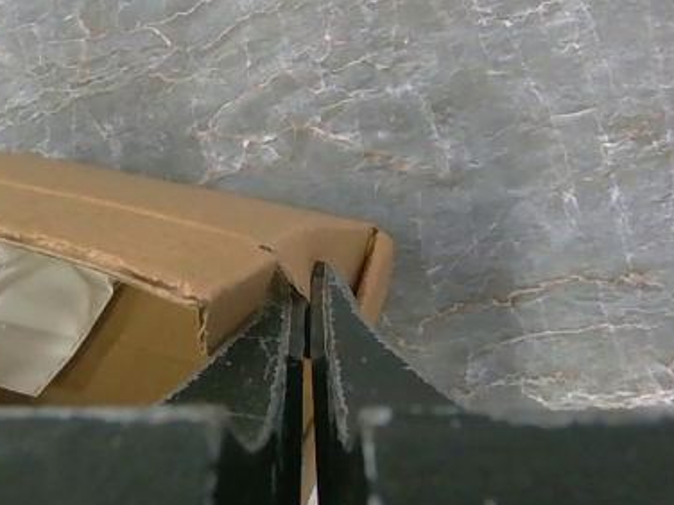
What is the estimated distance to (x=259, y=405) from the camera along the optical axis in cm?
8.1

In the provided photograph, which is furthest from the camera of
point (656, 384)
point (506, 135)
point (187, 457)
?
point (506, 135)

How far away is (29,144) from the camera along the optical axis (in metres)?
0.243

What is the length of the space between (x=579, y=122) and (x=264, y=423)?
159 mm

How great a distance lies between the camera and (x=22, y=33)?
0.830 ft

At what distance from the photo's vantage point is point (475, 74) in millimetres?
212

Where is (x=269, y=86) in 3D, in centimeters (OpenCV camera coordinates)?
(-2.2, -5.4, 22.6)

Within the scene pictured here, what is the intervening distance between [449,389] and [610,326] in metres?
0.046

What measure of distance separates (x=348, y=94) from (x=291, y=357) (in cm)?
13.8

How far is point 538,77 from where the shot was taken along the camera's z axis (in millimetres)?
207

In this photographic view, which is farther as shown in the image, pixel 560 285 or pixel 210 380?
pixel 560 285

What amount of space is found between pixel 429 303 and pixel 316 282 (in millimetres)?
73

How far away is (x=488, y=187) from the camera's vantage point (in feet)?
0.672

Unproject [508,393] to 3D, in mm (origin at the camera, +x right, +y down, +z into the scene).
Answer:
(46, 38, 194)

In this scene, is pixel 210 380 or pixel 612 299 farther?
pixel 612 299

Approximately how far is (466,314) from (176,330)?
0.273 ft

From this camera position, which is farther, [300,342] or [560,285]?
[560,285]

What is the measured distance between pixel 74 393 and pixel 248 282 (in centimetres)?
11.7

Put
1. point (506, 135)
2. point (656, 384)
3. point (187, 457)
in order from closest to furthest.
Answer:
point (187, 457) < point (656, 384) < point (506, 135)

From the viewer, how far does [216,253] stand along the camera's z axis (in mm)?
116

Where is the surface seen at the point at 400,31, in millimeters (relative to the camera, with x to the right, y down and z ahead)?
(20, -71, 219)

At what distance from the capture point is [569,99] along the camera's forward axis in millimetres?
204

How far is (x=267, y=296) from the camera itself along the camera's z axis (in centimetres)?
12.4
